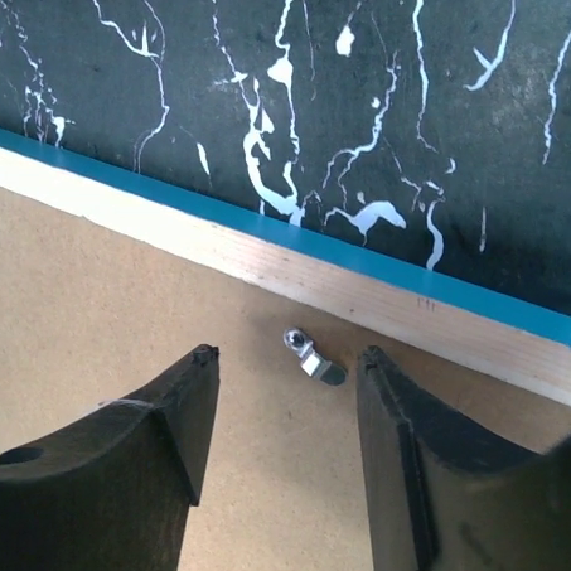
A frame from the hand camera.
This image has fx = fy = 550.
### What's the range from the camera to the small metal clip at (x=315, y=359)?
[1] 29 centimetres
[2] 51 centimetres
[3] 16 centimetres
3

